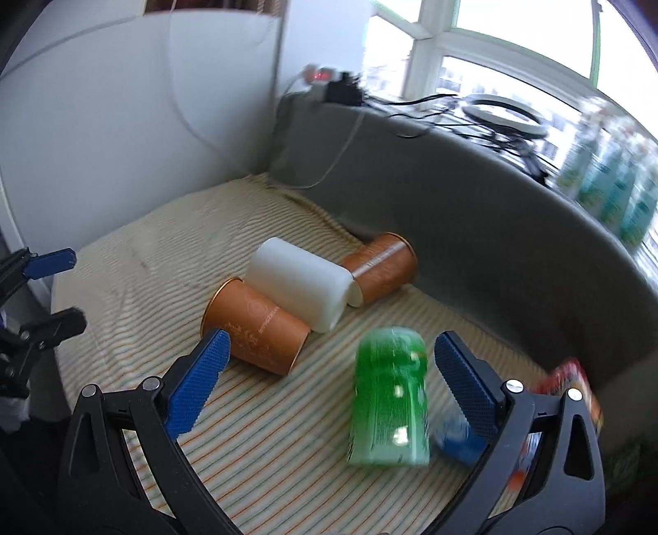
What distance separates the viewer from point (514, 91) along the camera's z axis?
659 millimetres

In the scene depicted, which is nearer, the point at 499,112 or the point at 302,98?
the point at 302,98

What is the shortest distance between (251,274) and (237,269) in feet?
0.32

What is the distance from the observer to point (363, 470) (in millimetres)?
158

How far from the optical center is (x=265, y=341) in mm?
194

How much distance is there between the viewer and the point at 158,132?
1.162 ft

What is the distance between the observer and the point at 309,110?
0.43 metres

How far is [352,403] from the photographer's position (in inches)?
8.24

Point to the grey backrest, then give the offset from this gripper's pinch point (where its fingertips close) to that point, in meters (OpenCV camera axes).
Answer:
(494, 231), offset (0.217, -0.075, 0.157)

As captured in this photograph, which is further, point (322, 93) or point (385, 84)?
point (385, 84)

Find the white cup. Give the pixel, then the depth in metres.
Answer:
(302,284), 0.231 metres

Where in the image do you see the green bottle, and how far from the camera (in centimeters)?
(389, 395), 16.4 centimeters

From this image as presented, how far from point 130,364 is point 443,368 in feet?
0.92

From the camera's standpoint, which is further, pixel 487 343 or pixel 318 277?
pixel 487 343

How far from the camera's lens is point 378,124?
0.34 m

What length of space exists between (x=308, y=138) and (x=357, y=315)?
0.34 meters

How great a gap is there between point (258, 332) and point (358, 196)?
293 millimetres

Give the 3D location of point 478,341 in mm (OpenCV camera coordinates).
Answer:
(194, 107, 281)

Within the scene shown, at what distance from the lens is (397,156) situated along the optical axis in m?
0.34

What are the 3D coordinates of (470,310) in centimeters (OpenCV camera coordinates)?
(21.0, 7.5, 33.6)
